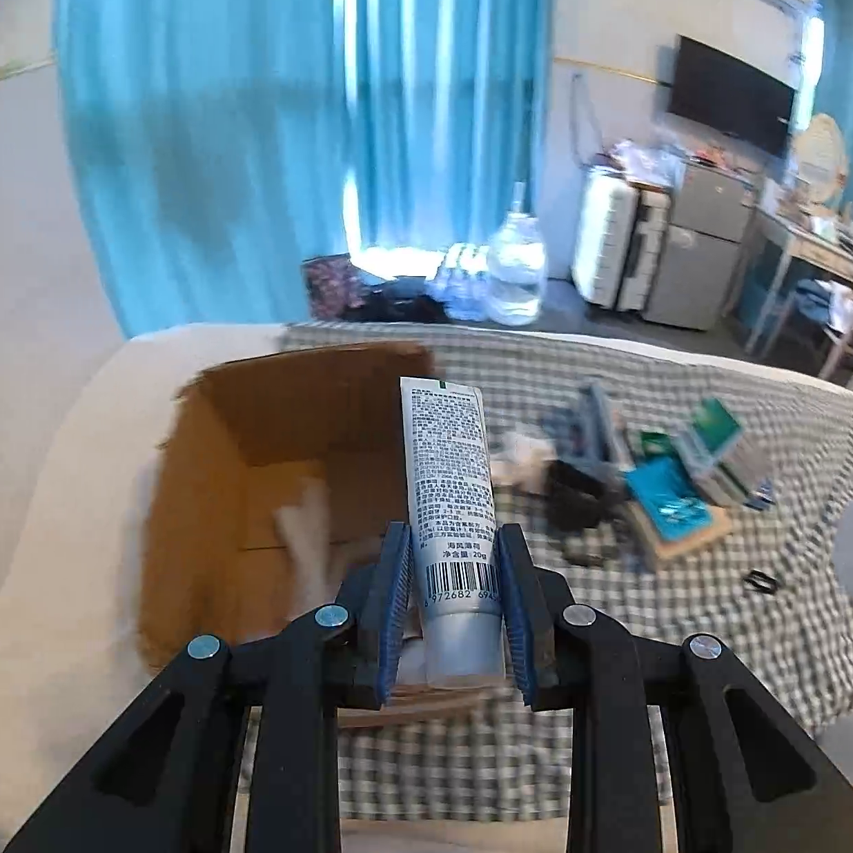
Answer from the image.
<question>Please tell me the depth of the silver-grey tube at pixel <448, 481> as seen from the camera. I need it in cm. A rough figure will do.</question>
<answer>Close to 12 cm.</answer>
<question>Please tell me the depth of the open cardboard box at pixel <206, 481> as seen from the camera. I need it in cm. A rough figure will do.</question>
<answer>Close to 33 cm.</answer>
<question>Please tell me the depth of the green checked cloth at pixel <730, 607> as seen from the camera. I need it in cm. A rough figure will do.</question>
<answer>Close to 33 cm.</answer>
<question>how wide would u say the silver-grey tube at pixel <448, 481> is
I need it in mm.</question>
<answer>Approximately 24 mm.</answer>
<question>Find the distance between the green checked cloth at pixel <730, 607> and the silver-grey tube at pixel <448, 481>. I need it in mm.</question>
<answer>385 mm</answer>
